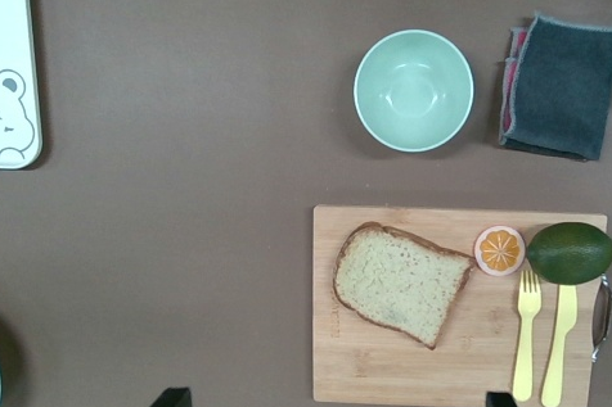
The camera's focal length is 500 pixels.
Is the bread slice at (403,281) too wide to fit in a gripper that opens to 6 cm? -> yes
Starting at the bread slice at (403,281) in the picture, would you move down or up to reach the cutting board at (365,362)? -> down
